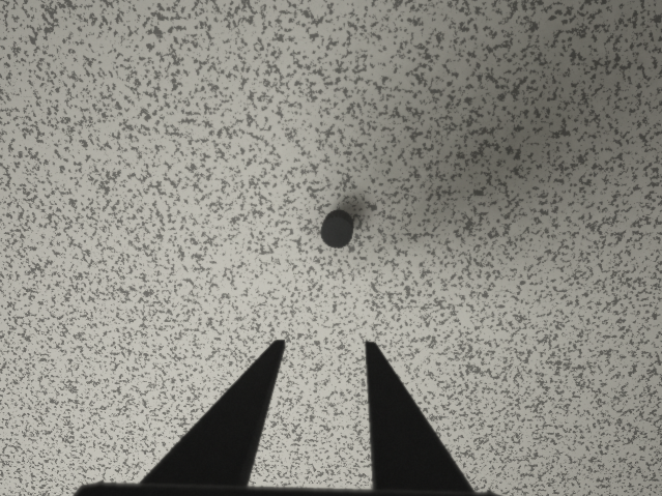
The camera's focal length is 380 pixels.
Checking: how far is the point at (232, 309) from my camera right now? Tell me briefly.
Depth: 23.5 centimetres.
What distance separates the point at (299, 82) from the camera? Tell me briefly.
Looks like 19.2 centimetres.
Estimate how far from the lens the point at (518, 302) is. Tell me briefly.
22.0 centimetres or so.
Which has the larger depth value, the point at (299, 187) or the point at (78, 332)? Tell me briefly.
Looks like the point at (78, 332).
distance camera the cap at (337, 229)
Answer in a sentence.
The camera is 19.6 centimetres from the cap at (337, 229).
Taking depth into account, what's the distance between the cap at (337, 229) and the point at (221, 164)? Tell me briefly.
About 7.4 centimetres.
